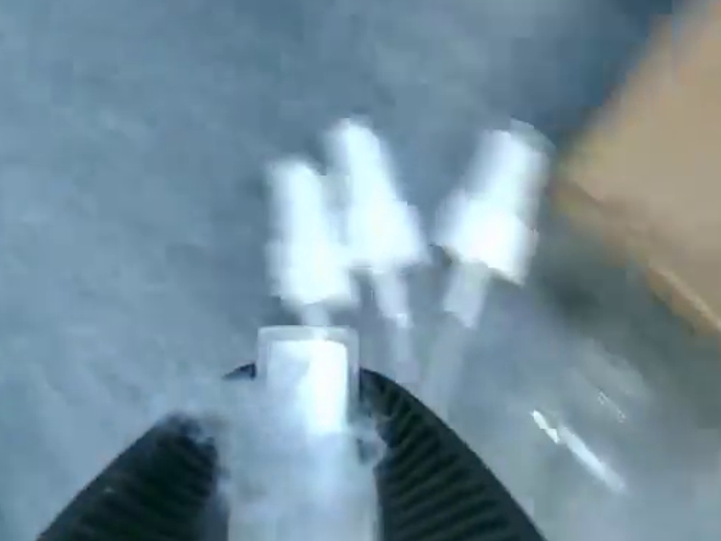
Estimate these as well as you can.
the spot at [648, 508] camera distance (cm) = 20.4
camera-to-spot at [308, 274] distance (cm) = 18.8
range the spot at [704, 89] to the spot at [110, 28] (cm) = 18.1
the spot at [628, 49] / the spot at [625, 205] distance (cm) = 4.6
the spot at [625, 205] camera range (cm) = 19.7
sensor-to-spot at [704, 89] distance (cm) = 19.2
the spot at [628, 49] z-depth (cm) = 19.4
